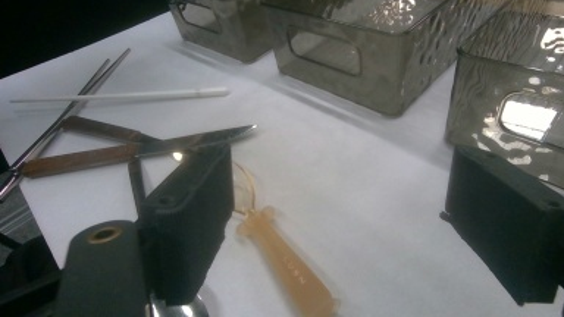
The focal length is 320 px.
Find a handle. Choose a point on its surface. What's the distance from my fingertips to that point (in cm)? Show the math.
Where the fingertips would meet: pixel (336, 159), depth ≈ 11.2 cm
Handle: pixel (72, 162), depth ≈ 27.5 cm
Ahead = object depth - fingertip depth = 27.5 - 11.2 = 16.3 cm
Right of the fingertips ≈ -21.6 cm
Down from the fingertips ≈ 1.2 cm
Total distance = √(ahead² + right² + down²) = √(16.3² + (-21.6)² + 1.2²) = 27.1 cm
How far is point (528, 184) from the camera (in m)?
0.08
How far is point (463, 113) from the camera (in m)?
0.22
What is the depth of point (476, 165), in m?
0.09
